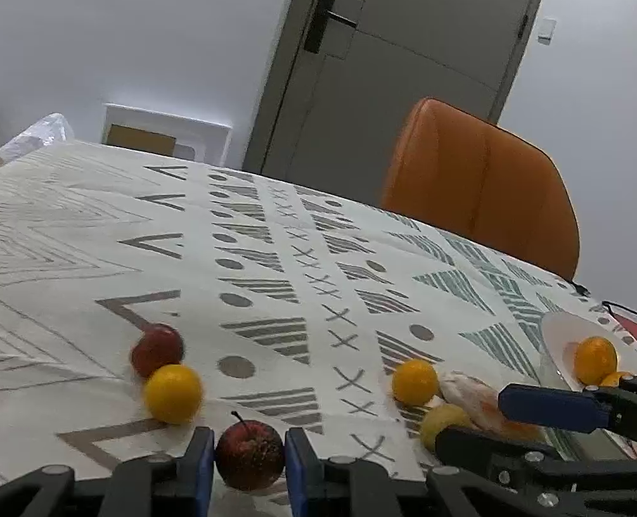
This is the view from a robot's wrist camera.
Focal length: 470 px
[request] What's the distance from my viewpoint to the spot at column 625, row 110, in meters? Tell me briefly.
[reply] The camera is 1.098 meters from the spot at column 625, row 110.
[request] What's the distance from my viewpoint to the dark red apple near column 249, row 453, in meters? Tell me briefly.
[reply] The camera is 0.127 meters from the dark red apple near column 249, row 453.
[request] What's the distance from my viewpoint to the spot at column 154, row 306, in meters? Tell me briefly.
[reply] The camera is 0.231 meters from the spot at column 154, row 306.
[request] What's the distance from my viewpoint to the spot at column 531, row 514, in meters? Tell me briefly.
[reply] The camera is 0.072 meters from the spot at column 531, row 514.
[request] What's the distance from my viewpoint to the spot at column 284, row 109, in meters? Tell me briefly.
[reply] The camera is 1.623 meters from the spot at column 284, row 109.
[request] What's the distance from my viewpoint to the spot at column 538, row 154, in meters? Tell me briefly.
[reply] The camera is 0.883 meters from the spot at column 538, row 154.
